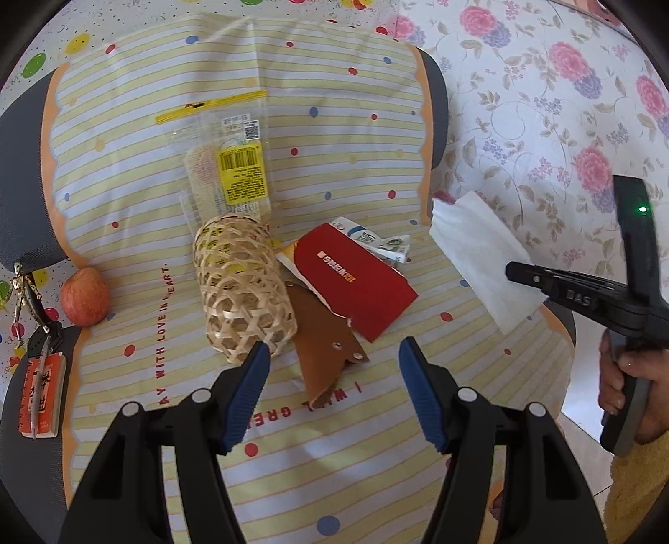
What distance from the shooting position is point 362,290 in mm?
251

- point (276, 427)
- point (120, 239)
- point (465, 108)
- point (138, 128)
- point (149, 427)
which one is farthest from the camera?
point (465, 108)

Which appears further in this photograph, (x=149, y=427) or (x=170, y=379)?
(x=170, y=379)

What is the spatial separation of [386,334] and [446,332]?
6.6 centimetres

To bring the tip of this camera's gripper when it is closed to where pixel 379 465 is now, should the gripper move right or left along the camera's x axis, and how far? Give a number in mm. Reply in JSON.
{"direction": "right", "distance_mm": 30}

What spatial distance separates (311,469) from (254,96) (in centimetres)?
31.1

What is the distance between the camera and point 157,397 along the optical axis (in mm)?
161

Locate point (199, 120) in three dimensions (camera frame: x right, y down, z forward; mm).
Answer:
(-136, -163, 196)

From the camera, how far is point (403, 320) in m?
0.25

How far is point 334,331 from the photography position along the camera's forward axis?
0.21m

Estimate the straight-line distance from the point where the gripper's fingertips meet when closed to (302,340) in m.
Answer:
0.07

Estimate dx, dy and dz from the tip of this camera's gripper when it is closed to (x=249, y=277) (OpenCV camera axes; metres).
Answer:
(-0.058, -0.038, 0.041)

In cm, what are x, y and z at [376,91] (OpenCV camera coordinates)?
(6.3, -28.1, 30.1)

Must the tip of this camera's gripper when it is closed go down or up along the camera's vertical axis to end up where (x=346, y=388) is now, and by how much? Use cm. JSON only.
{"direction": "down", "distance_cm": 4.4}

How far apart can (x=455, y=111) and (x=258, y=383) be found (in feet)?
2.45

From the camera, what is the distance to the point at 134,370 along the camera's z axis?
17.7cm

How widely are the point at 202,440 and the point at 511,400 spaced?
0.796 ft

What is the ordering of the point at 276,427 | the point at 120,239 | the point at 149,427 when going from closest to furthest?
1. the point at 149,427
2. the point at 276,427
3. the point at 120,239

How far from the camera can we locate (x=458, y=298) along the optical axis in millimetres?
284

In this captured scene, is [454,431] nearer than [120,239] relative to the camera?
Yes

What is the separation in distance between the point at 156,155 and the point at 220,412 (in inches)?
10.27

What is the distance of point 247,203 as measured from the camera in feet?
0.90

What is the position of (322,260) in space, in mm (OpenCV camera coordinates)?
(-12, -24, 277)

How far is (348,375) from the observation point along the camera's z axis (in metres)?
0.19

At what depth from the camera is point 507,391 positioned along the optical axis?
0.18 metres

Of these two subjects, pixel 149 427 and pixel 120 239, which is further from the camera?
pixel 120 239

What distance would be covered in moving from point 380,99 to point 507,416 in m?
0.40
